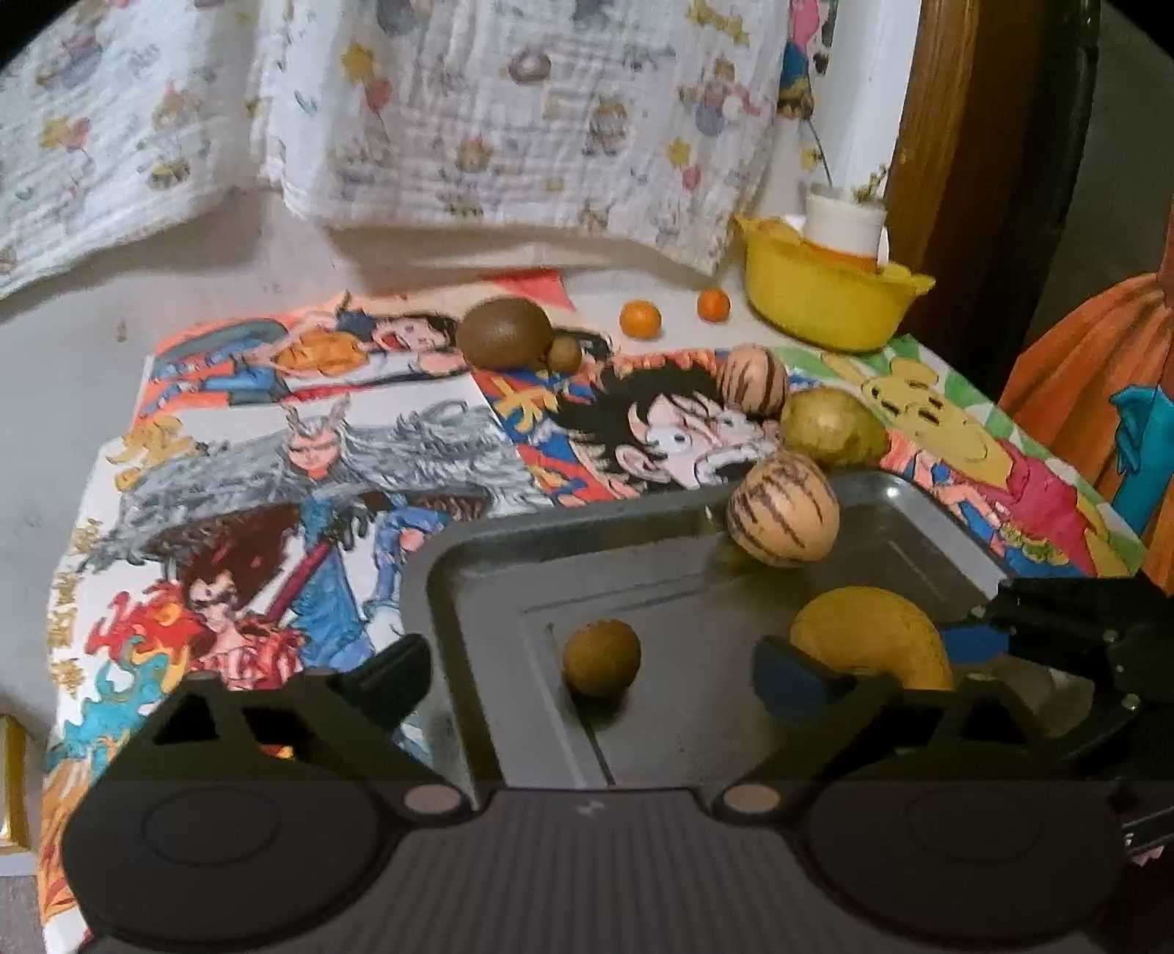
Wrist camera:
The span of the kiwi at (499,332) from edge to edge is 6.7cm.
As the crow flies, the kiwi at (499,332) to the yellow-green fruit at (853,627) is 28.7cm.
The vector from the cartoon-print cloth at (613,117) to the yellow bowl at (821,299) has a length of 25.8cm.
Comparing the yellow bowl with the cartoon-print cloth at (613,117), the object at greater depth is the yellow bowl.
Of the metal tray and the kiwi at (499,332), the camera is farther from the kiwi.
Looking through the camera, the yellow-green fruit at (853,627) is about 16.8cm away.
